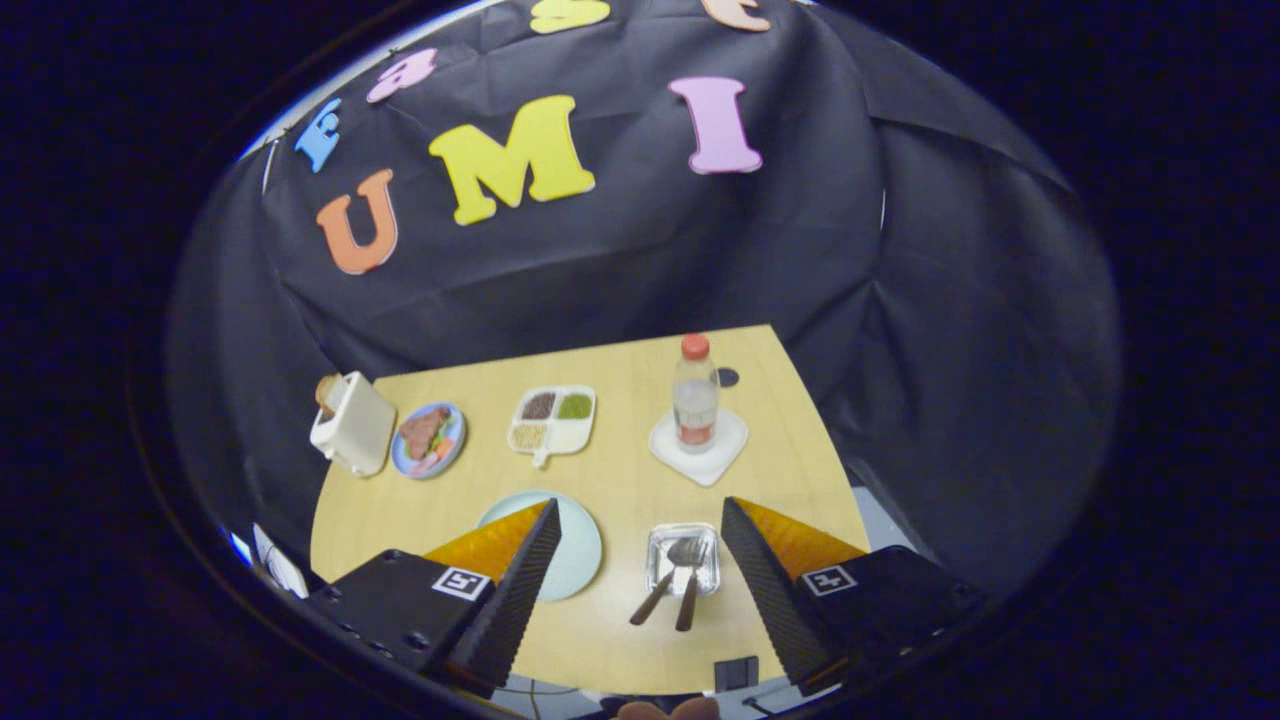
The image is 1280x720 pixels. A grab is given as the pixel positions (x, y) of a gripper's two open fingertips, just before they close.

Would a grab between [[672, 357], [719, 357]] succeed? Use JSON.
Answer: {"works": true}

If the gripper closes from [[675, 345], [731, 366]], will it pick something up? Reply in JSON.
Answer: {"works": true}

